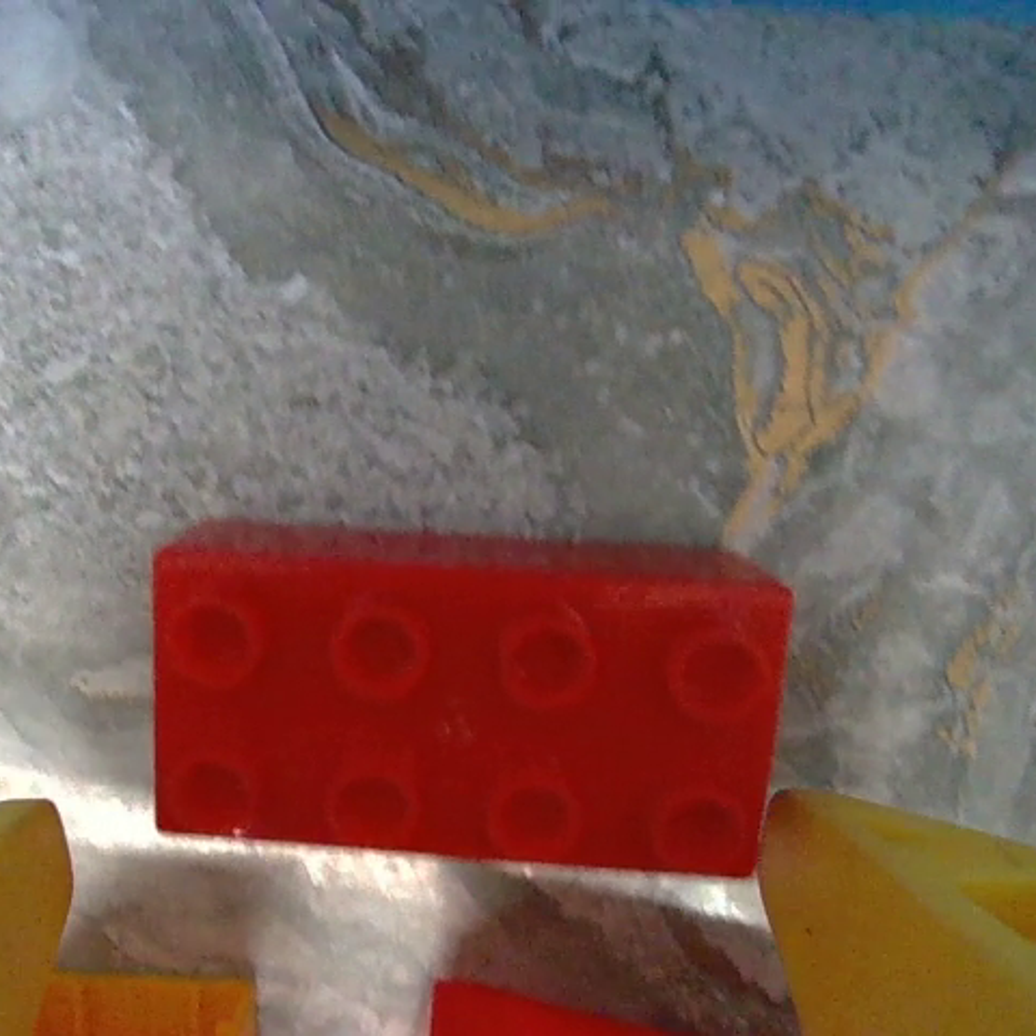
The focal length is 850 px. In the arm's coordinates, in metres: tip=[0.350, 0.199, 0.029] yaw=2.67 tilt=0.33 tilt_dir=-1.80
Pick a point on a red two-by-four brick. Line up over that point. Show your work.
Red two-by-four brick: at (454, 696)
Going straight down, the gripper lands at: (416, 838)
Offset right in the image ≈ 0.005 m
Offset up in the image ≈ 0.018 m
Image right, in the arm's axes = (cos(yaw), sin(yaw)) = (cos(2.67), sin(2.67)) = (-0.891, 0.454)
Image up, in the arm's axes = (-sin(yaw), cos(yaw)) = (-0.454, -0.891)
Move = offset right × image right + offset up × image up = 0.005 × (-0.891, 0.454) + 0.018 × (-0.454, -0.891) = (-0.013, -0.014) m
New position = tip + move = (0.350, 0.199) + (-0.013, -0.014) = (0.337, 0.185) m
Distance to move = √((-0.013)² + (-0.014)²) = 0.019 m
Lined up before moving (within 0.02 m)? 0.019 < 0.02, so yes
